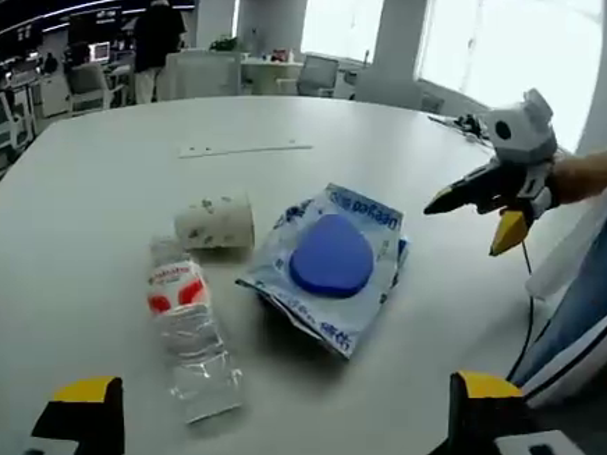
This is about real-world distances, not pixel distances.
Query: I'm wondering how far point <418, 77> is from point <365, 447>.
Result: 308.9 centimeters
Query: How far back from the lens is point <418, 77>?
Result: 251.5 centimeters
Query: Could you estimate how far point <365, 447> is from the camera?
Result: 17.0 centimeters
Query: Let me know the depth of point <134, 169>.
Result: 46.5 centimeters
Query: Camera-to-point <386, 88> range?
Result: 165.7 centimeters
